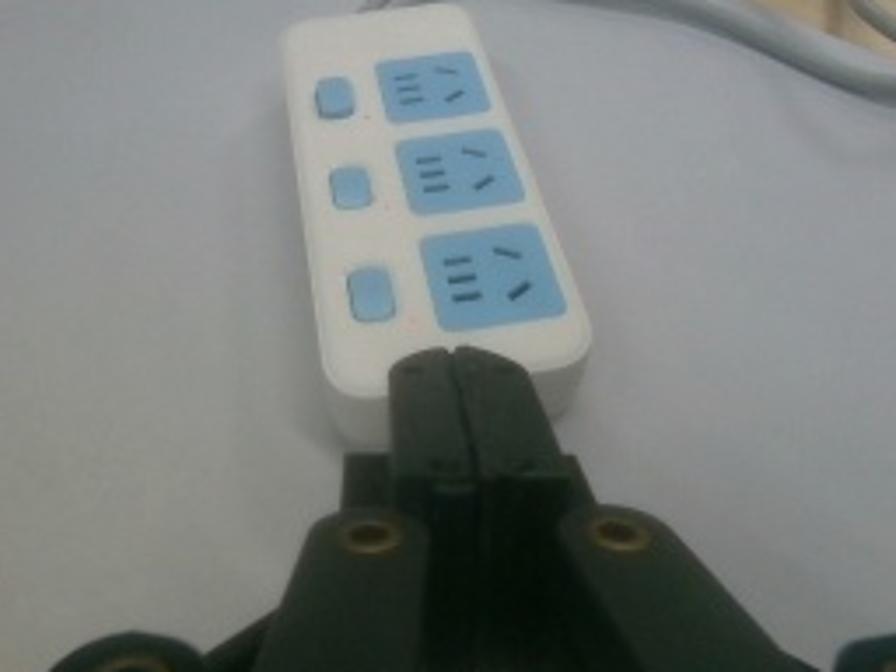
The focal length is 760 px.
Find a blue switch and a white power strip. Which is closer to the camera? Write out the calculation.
Blue switch: at (337, 89), depth: about 25.4 cm
White power strip: at (439, 271), depth: about 20.9 cm
Compare the depths: 20.9 < 25.4
Closer: white power strip
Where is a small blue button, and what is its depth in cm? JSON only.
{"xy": [372, 295], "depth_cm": 20.6}
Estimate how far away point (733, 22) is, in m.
0.31
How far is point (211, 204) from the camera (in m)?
0.27
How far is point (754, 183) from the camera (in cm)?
26.6
